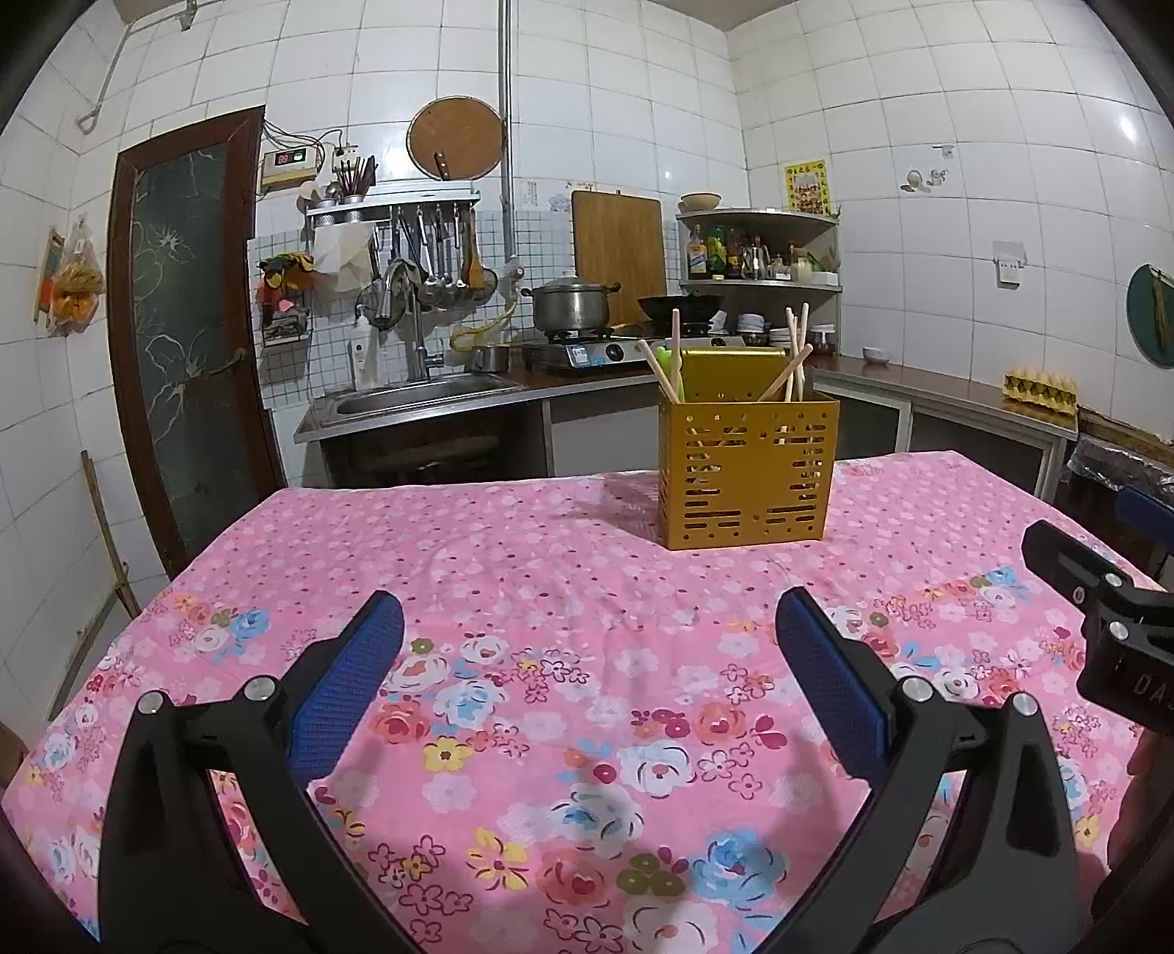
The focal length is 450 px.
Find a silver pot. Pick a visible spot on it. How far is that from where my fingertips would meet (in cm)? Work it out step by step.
Where the fingertips would meet: at (585, 586), depth: about 13.1 cm
Silver pot: at (571, 309), depth: about 131.2 cm
Forward = object depth - fingertip depth = 131.2 - 13.1 = 118.1 cm
Right of the fingertips: about -4.4 cm
Down from the fingertips: about -51.4 cm
Straight-line distance = sqrt(forward^2 + right^2 + down^2) = sqrt(118.1^2 + (-4.4)^2 + (-51.4)^2) = 128.9 cm
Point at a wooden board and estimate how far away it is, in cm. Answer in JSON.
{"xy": [618, 250], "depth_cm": 169.4}
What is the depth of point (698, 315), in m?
1.500
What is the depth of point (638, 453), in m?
1.393
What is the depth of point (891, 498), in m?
0.436
